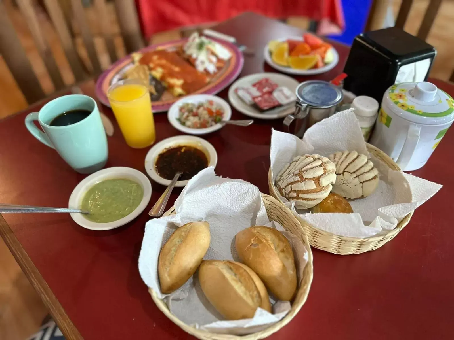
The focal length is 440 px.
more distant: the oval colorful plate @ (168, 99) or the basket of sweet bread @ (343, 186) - the oval colorful plate
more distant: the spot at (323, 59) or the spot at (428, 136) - the spot at (323, 59)
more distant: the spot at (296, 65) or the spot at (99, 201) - the spot at (296, 65)
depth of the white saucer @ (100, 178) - 25.3 inches
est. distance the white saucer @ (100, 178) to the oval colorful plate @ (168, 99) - 10.4 inches
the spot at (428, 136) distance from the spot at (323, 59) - 14.0 inches
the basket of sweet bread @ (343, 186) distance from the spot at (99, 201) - 13.5 inches
